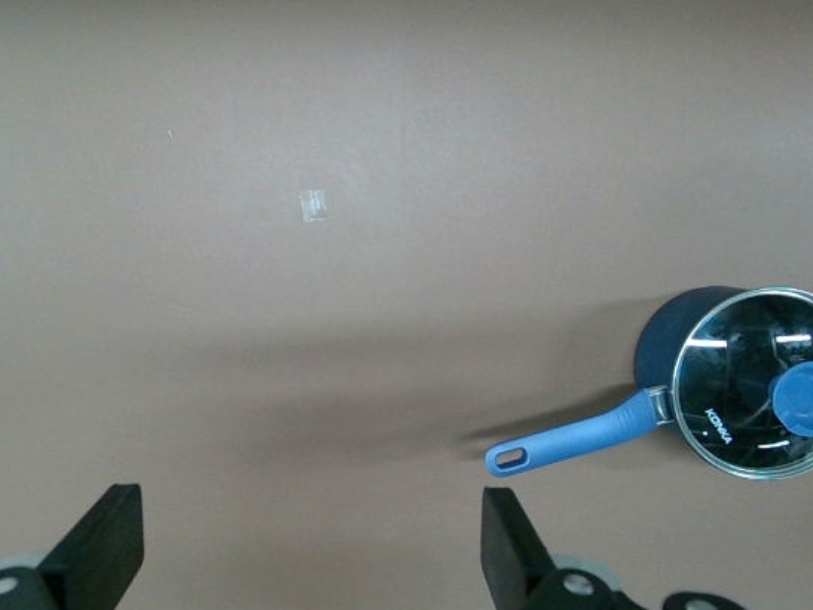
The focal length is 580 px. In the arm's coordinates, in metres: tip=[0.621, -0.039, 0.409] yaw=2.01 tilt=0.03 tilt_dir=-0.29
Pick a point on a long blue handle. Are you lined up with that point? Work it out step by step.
Long blue handle: at (632, 418)
Going straight down, the gripper lands at: (348, 297)
Error right in the picture ≈ 0.249 m
Error up in the picture ≈ -0.099 m
Picture right, in the arm's axes = (cos(yaw), sin(yaw)) = (cos(2.01), sin(2.01)) = (-0.425, 0.905)
Picture up, in the arm's axes = (-sin(yaw), cos(yaw)) = (-0.905, -0.425)
Move = error right × picture right + error up × picture up = 0.249 × (-0.425, 0.905) + (-0.099) × (-0.905, -0.425) = (-0.016, 0.267) m
Goal = tip + move = (0.621, -0.039) + (-0.016, 0.267) = (0.605, 0.228) m
Length of the move = √((-0.016)² + 0.267²) = 0.267 m
Lined up (within 0.02 m)? 0.267 ≥ 0.02, so no
